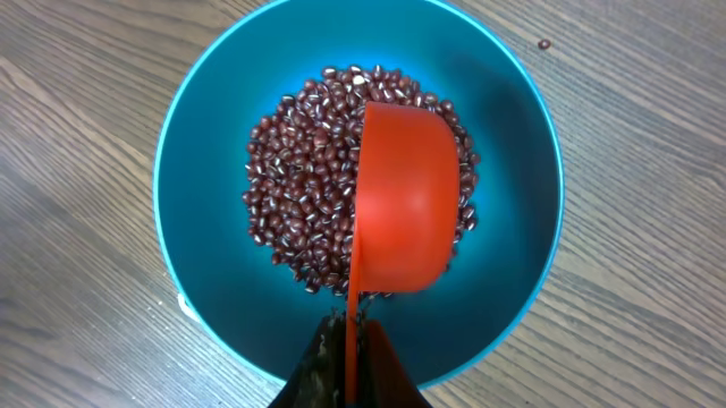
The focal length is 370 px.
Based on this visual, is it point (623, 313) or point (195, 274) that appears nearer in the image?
point (195, 274)

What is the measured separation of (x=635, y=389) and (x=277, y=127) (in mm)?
271

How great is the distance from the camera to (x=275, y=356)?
0.163m

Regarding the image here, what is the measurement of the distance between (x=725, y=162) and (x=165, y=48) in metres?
0.372

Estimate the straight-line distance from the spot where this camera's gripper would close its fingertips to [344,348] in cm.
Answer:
1.9

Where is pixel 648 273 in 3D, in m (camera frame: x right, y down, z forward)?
(0.178, 0.044, 0.225)

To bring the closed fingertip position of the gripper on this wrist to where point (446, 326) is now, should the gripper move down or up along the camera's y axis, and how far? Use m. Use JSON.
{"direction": "down", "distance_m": 0.023}

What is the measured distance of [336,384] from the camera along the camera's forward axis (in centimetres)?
6.4

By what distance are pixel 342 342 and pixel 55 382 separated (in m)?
0.342

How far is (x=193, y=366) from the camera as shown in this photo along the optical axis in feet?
0.897

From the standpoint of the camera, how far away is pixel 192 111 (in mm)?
162

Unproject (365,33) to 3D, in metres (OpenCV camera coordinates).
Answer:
(0.003, -0.078, 0.169)

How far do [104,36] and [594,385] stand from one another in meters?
0.418

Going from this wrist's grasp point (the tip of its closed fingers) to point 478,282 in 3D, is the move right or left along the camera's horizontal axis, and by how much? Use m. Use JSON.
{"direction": "right", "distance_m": 0.057}

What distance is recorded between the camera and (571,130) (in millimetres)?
228

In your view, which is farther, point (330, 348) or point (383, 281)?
point (383, 281)

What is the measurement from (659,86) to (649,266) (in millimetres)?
110

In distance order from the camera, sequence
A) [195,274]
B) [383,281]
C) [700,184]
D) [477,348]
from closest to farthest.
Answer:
[383,281] → [477,348] → [195,274] → [700,184]

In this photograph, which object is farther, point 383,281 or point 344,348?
point 383,281

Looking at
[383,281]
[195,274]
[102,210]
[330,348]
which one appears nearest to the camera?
[330,348]

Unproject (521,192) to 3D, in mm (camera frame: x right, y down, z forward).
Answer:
(71, -4, 161)

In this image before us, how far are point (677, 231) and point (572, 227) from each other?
0.198ft

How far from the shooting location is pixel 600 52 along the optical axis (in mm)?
223

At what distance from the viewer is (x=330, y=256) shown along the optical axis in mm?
200

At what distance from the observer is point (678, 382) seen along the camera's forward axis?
225 mm

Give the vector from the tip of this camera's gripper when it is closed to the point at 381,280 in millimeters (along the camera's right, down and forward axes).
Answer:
(6, -13, 10)

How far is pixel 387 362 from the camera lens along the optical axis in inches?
2.73
